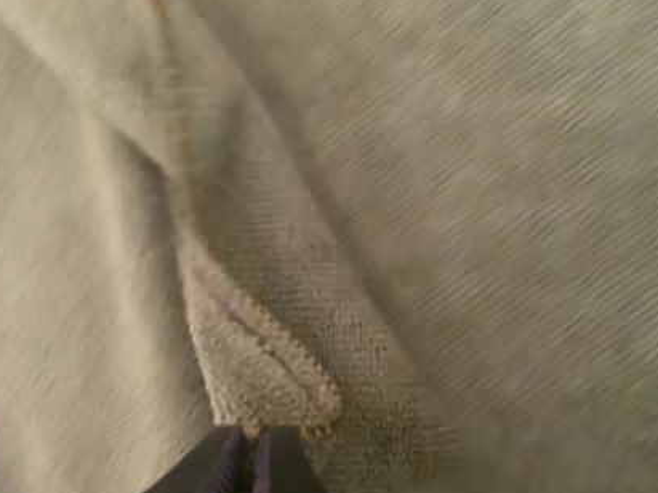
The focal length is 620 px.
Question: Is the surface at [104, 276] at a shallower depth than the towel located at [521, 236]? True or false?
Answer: False.

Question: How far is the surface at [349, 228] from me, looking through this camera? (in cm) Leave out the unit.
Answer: 20.5

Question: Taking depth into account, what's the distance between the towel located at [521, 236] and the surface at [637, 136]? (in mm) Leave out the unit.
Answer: 45

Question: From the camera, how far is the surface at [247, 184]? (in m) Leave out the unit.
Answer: 0.213

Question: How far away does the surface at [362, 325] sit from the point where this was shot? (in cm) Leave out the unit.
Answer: 19.4

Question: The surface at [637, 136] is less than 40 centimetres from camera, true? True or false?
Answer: True.

